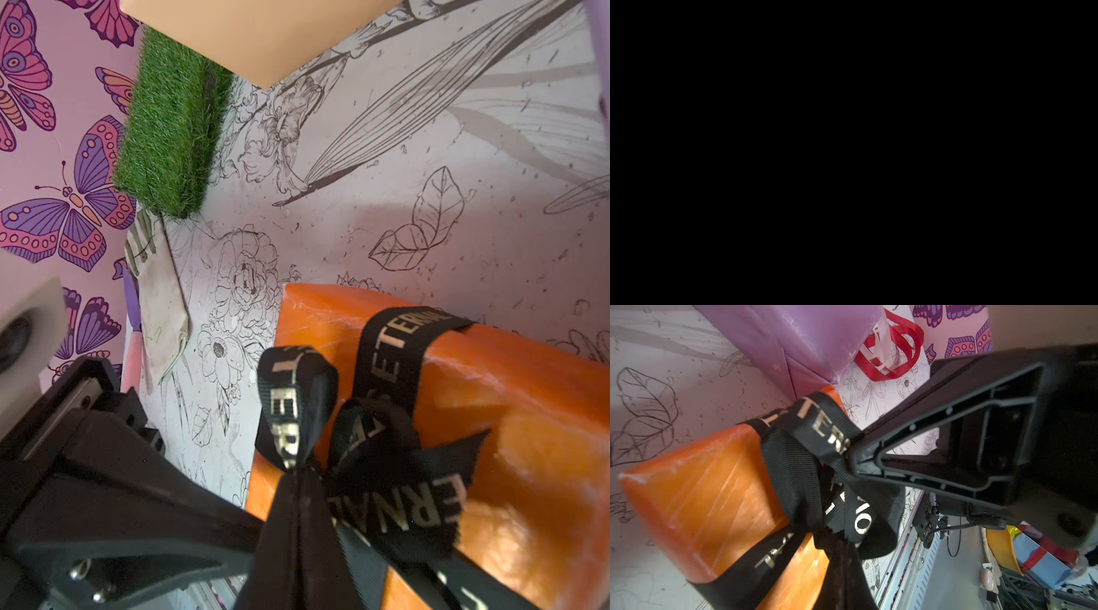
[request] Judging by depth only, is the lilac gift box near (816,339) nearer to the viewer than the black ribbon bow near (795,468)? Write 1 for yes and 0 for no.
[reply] 0
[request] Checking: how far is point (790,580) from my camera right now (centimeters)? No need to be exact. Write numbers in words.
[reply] ten centimetres
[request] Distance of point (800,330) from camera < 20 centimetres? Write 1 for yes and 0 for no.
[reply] 1
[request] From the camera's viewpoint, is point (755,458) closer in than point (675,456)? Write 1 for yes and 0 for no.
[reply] 0
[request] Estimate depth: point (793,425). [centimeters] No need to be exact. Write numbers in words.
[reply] seven centimetres
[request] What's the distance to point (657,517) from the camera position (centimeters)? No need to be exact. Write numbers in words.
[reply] seven centimetres
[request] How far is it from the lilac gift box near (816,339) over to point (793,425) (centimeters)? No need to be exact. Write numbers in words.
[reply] ten centimetres
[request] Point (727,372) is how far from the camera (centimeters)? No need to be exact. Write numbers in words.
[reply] sixteen centimetres
